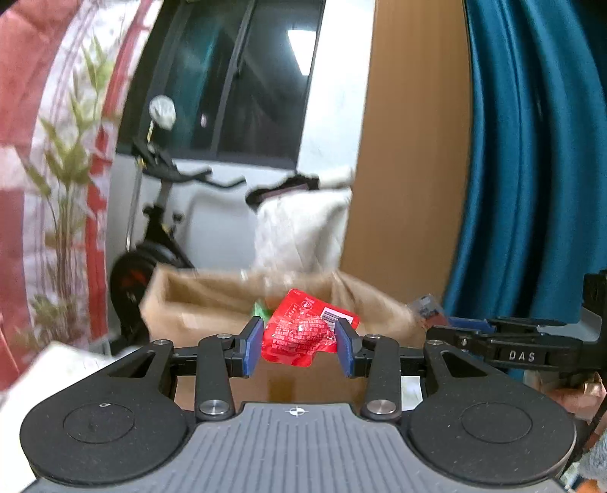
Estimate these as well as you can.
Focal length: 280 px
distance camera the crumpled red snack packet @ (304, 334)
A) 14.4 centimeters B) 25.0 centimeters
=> A) 14.4 centimeters
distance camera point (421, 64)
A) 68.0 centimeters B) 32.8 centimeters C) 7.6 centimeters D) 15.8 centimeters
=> A) 68.0 centimeters
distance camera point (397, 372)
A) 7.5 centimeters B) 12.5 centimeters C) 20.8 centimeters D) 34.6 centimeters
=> A) 7.5 centimeters
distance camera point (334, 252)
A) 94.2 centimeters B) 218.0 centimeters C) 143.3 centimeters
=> A) 94.2 centimeters
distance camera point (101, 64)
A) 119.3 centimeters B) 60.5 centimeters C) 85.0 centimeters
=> B) 60.5 centimeters
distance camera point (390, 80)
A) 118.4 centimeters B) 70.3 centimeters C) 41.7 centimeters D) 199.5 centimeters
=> B) 70.3 centimeters
